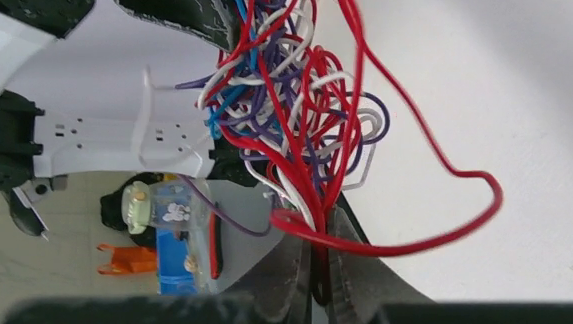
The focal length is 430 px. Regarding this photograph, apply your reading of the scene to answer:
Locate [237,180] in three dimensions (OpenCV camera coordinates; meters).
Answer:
(-0.069, 0.027, 0.635)

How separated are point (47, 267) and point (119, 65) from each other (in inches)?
91.17

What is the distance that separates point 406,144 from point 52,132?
386 millimetres

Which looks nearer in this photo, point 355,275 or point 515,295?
point 355,275

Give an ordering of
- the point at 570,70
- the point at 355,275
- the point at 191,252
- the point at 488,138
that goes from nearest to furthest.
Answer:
the point at 355,275
the point at 570,70
the point at 488,138
the point at 191,252

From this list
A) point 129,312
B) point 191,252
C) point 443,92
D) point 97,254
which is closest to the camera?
point 129,312

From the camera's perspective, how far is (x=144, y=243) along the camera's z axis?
9.565 ft

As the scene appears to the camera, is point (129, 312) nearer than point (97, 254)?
Yes

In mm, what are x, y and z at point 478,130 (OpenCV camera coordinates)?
(175, -29, 379)

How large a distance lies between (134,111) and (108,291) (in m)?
2.191

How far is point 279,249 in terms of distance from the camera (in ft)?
0.339

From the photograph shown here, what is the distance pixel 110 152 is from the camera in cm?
52.7

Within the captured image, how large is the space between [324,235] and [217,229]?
2.764 ft

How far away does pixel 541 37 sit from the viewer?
0.330 metres

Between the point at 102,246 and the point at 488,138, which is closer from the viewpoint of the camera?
the point at 488,138

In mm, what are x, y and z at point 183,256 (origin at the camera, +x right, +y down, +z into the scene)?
(-323, 300, 1403)

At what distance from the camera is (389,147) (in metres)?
0.483

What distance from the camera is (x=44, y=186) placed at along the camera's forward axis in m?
0.991

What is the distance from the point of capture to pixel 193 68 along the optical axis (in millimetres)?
872

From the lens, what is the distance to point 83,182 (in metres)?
3.005

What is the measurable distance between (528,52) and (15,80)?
2.600ft

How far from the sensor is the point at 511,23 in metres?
0.355

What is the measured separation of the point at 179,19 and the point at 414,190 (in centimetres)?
31.9
